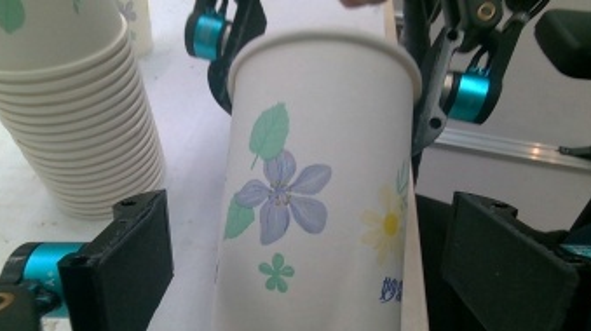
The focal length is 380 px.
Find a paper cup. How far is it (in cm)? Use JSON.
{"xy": [323, 86], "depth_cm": 9.3}
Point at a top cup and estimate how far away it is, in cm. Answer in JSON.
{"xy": [18, 35], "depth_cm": 14.4}
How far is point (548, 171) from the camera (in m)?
1.07
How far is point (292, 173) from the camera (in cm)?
9.3
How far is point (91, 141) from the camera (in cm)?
18.5
